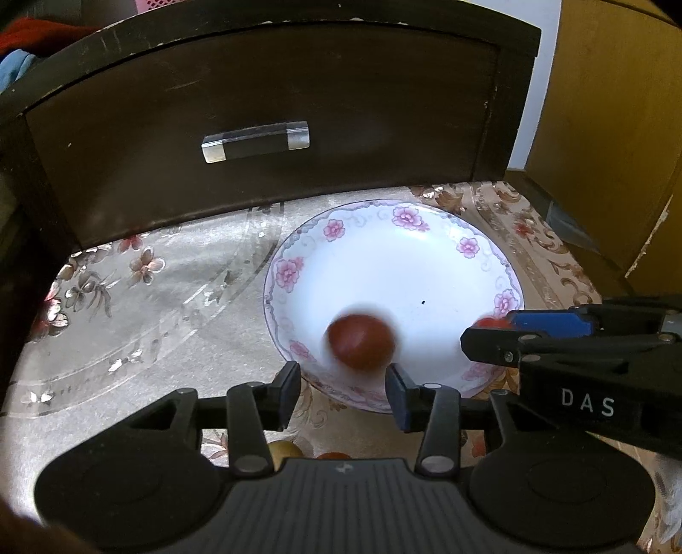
Depth reading at pixel 526,209? (in metres) Answer: 0.313
Depth reading at pixel 378,44? (in metres) Answer: 0.195
Depth reading at pixel 266,214? (in metres) Answer: 0.284
Depth reading at pixel 215,59? (in metres) Answer: 0.177
